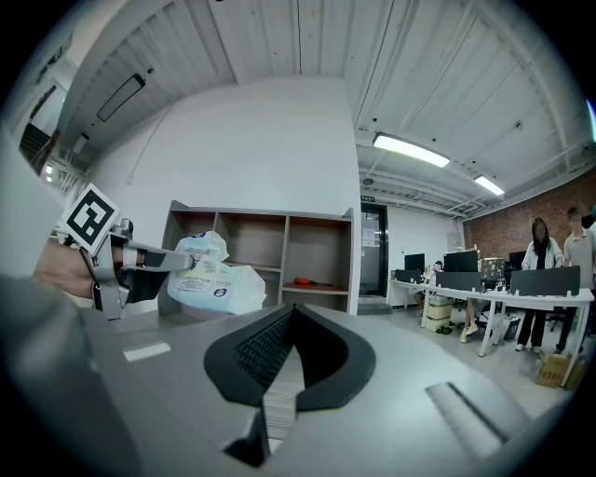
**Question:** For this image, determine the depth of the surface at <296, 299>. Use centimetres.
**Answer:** About 59 cm.

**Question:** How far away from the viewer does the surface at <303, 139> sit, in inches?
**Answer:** About 29 in.

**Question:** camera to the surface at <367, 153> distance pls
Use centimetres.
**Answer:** About 194 cm.

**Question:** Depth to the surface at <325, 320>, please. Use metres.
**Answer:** About 0.07 m.

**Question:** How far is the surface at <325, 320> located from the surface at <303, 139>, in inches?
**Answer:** About 36 in.

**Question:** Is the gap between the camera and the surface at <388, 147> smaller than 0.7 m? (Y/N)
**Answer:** N.

